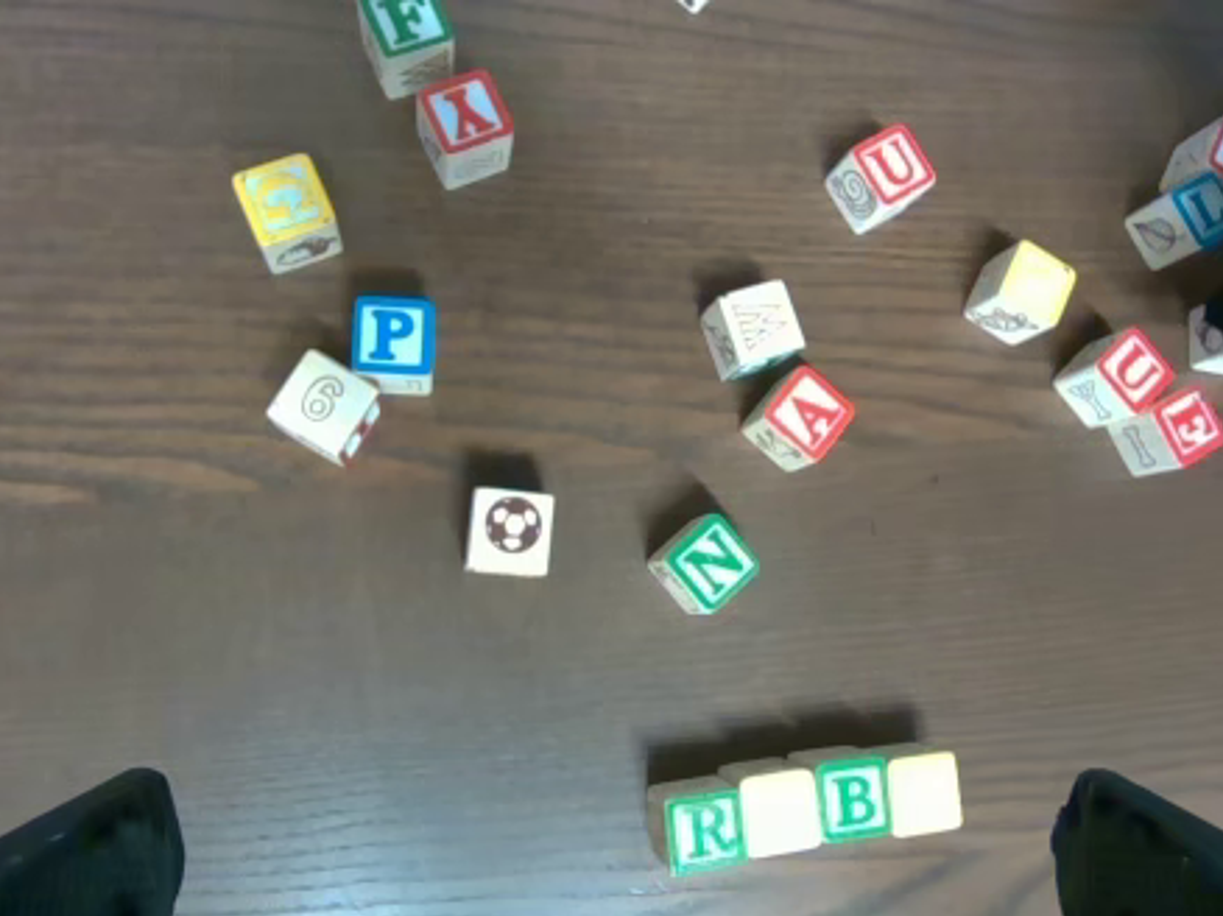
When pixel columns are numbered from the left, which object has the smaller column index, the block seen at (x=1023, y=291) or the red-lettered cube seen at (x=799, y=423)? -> the red-lettered cube
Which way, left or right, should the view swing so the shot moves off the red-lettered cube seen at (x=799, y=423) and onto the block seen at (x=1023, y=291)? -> right
